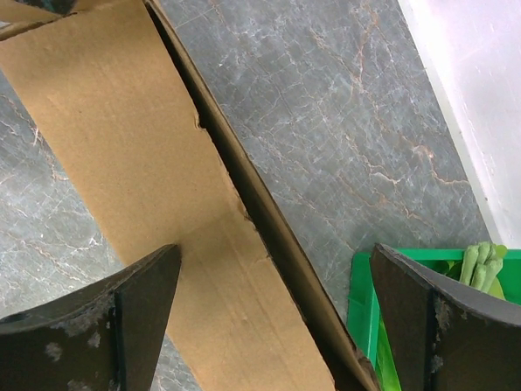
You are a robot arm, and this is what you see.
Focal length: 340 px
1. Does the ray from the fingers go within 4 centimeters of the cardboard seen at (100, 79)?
no
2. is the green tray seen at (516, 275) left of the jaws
no
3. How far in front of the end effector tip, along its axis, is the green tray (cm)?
roughly 12.7 centimeters
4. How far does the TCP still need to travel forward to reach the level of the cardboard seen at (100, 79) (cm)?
roughly 4.6 centimeters
